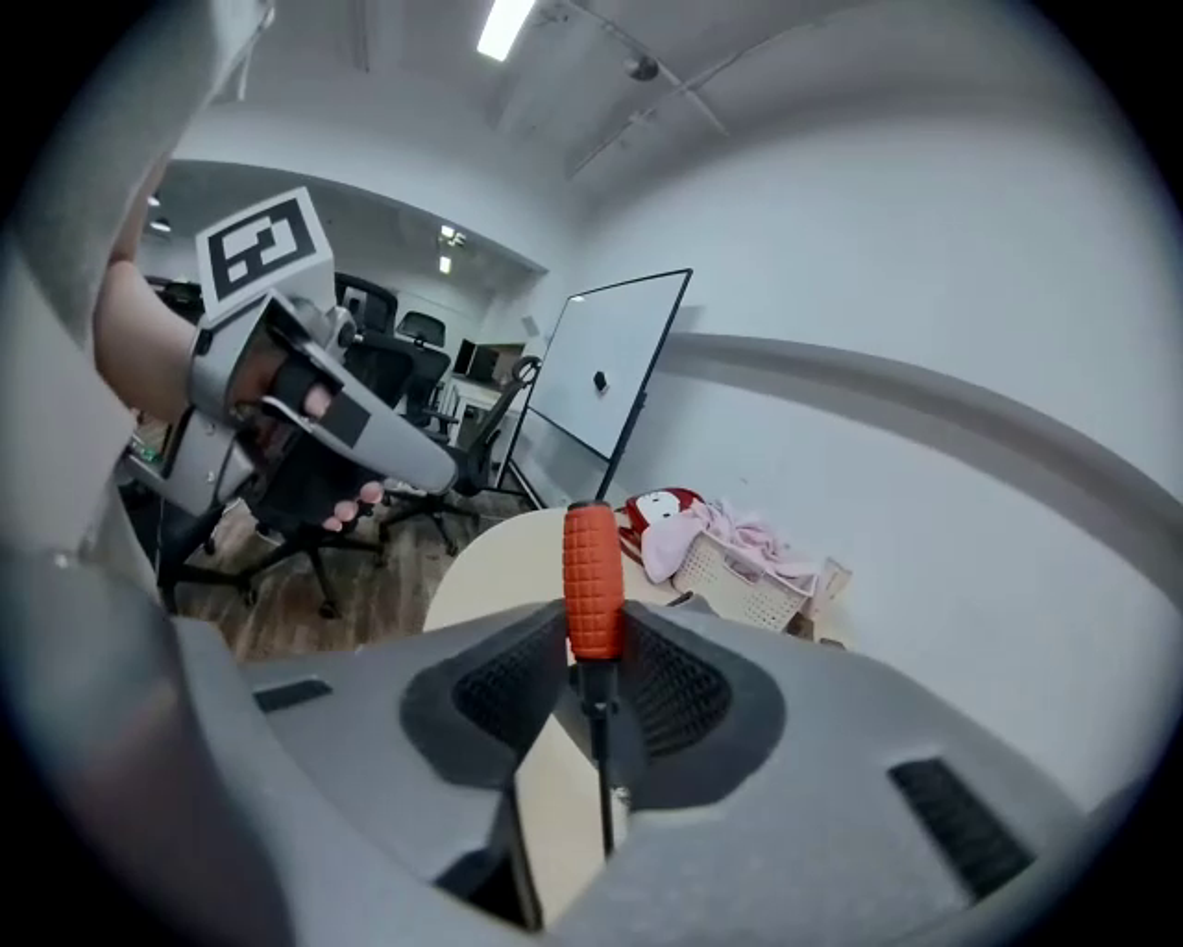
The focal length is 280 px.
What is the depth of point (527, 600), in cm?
36.3
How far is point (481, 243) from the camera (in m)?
2.114
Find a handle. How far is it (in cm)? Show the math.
Position in the image: (594, 574)
Edge pixels: (564, 580), (621, 580)
Size in the image = 621 - 564 = 57 px
Physical size: about 2.3 cm
Distance from the camera = focal length * physical size / size in the image = 280 * 2.3 / 57 = 11.3 cm
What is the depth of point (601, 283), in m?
1.847
